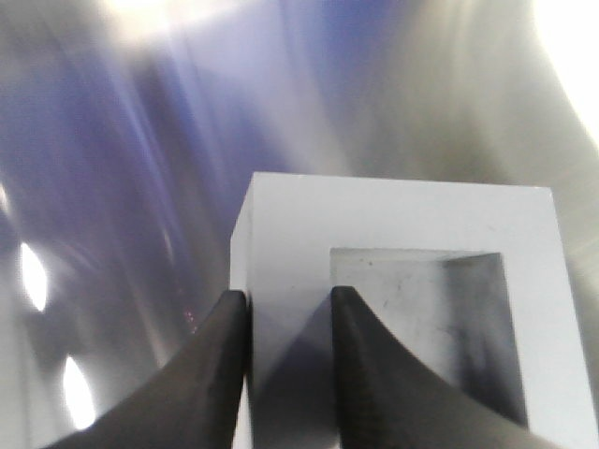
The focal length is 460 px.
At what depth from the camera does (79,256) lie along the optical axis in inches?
10.37

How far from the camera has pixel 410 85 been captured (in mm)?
345

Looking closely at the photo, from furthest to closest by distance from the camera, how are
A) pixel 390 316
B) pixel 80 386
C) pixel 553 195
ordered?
pixel 553 195 > pixel 80 386 > pixel 390 316

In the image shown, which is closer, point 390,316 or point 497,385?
point 497,385

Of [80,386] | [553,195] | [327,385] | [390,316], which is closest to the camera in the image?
[327,385]

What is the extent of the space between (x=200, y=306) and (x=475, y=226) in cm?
17.9

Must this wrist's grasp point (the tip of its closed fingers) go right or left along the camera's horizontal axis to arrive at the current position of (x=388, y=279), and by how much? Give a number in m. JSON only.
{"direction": "right", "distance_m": 0.030}

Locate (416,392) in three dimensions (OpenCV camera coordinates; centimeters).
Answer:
(2.0, 2.9, 7.2)

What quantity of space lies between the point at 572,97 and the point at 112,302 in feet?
1.199

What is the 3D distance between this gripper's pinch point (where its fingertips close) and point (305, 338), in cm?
1.2

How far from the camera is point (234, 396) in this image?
9.4 centimetres

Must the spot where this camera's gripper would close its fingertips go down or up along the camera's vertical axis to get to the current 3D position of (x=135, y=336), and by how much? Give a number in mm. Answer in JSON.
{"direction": "down", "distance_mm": 42}

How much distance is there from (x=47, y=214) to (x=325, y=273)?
0.714 feet

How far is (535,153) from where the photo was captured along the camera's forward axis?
1.120ft

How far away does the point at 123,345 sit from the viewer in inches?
9.86

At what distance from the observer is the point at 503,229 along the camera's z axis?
12.8 cm

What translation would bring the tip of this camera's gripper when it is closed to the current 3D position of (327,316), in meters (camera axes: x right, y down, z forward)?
(0.009, -0.003, -0.007)

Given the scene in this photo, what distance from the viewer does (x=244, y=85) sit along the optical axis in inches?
12.73

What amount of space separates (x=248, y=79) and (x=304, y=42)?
2.10 inches

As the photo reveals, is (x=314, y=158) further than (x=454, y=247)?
Yes

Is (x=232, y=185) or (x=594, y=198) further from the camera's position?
(x=594, y=198)

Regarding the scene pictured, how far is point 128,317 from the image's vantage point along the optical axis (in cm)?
25.6

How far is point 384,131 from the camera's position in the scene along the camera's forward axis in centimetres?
32.8

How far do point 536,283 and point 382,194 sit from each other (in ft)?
0.153

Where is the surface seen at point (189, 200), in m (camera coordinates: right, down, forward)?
(-0.062, -0.003, 0.284)

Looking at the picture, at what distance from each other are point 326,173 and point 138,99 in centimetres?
13.3

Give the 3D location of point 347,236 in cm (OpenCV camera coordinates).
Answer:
(1.5, 0.8, 11.7)
